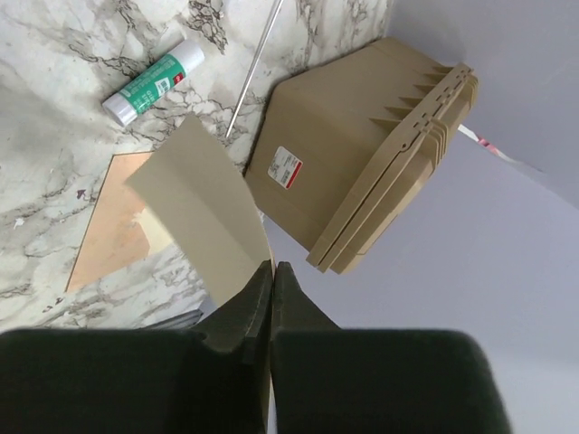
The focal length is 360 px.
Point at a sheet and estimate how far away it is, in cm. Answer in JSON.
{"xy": [204, 221], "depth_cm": 18.1}
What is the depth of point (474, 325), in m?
0.815
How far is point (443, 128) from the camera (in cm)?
44.2
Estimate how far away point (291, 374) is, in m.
0.030
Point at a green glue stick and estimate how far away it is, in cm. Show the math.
Location: (154, 80)
Edges: (112, 115), (200, 48)
Apparent span = √((200 − 112)² + (115 − 48)²) = 111 px
True span ≈ 8.2 cm
Depth = focal length × true span ÷ apparent span = 360 × 8.2 ÷ 111 = 26.6 cm
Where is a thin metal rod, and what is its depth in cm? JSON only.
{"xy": [253, 68], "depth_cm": 37.3}
